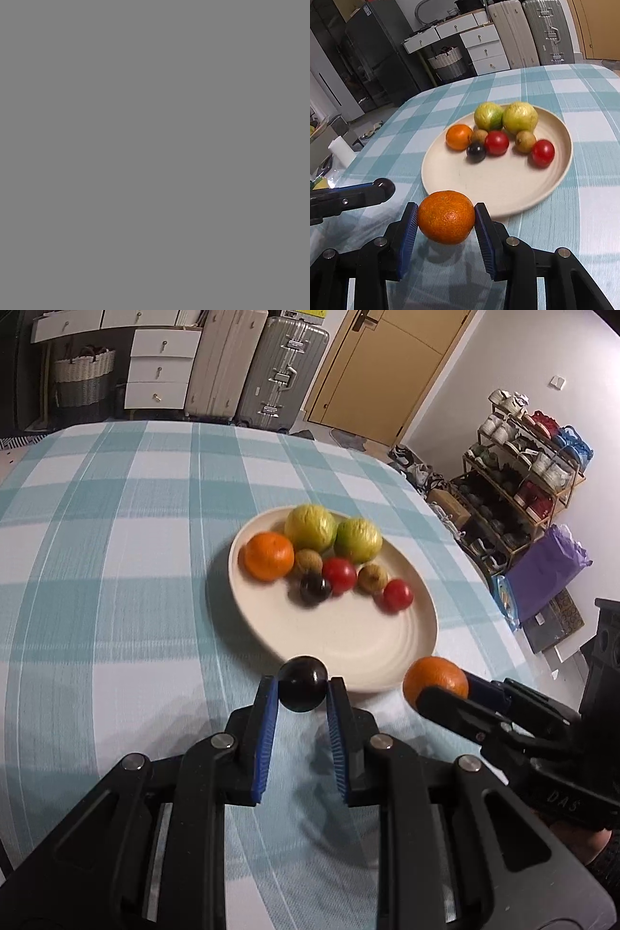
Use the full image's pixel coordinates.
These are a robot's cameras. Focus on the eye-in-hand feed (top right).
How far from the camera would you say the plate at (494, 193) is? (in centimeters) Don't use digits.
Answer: nineteen centimetres
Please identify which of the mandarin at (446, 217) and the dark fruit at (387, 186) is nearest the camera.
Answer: the mandarin
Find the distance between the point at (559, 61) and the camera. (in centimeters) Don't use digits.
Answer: one hundred twenty-six centimetres
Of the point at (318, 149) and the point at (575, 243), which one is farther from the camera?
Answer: the point at (318, 149)
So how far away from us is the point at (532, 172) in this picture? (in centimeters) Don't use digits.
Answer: nineteen centimetres
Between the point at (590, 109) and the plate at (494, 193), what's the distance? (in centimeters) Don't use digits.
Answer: twenty-two centimetres
